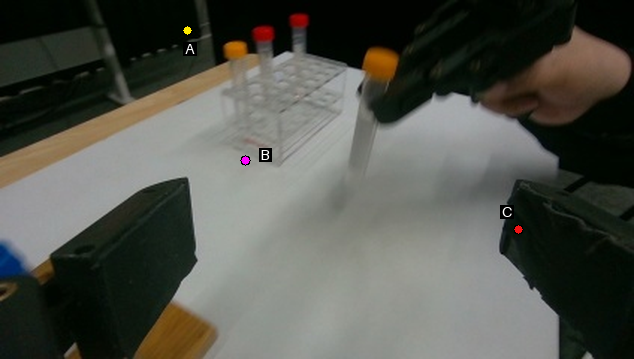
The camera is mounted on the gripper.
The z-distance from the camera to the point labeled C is 0.083m.
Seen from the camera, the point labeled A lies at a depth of 2.406m.
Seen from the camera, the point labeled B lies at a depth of 0.382m.
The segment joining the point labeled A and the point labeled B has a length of 2.462m.
